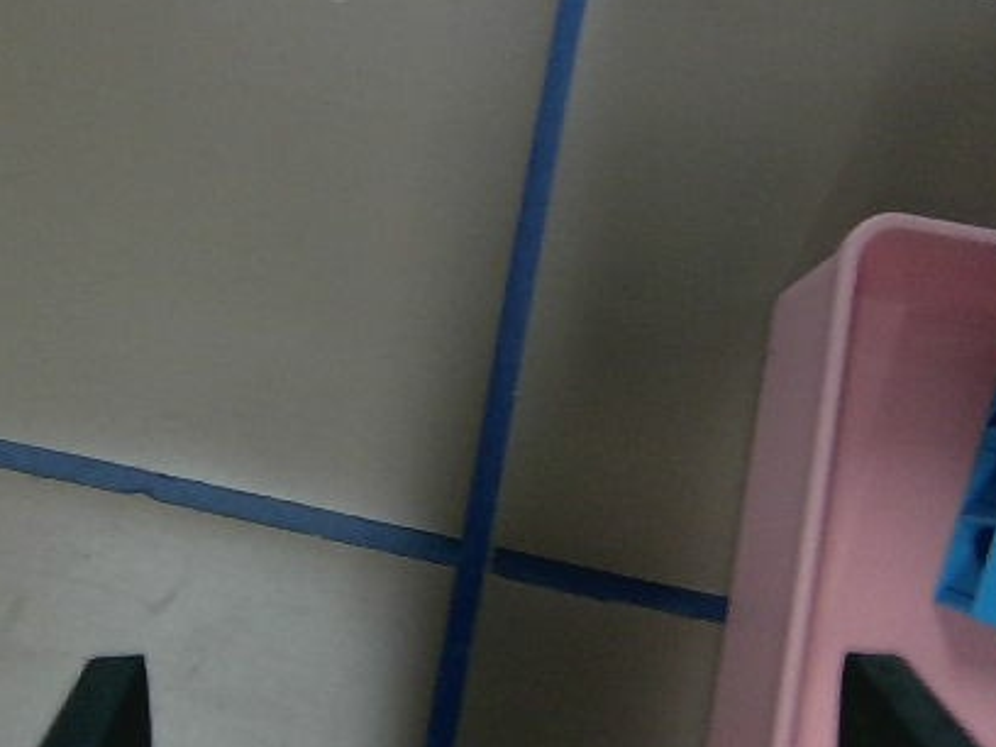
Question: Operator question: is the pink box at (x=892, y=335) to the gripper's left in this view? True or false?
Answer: false

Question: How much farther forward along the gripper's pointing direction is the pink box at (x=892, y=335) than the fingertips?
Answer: That'd be 24.4 centimeters.

